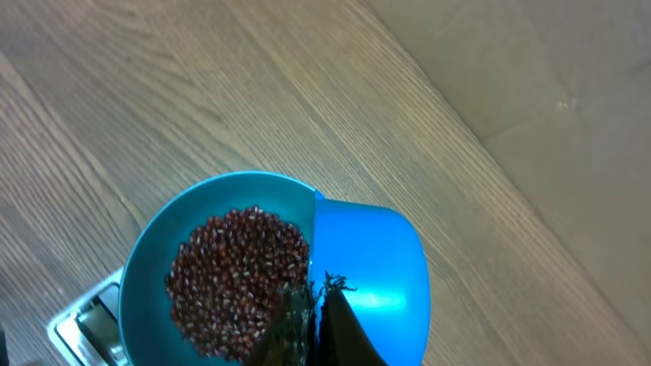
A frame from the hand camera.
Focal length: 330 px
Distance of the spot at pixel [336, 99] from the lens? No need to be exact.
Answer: Around 39 centimeters.
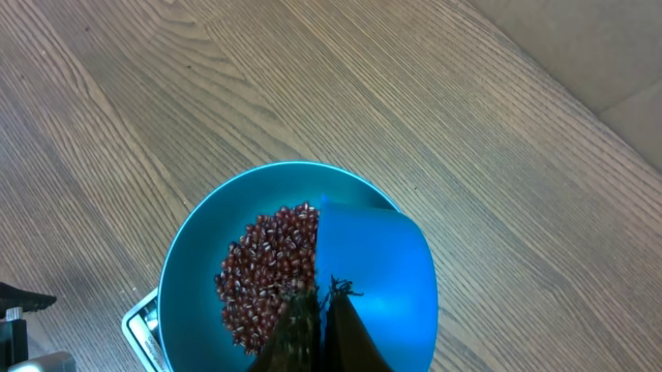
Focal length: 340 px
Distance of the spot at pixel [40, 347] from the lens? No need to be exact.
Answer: Around 29 centimeters.
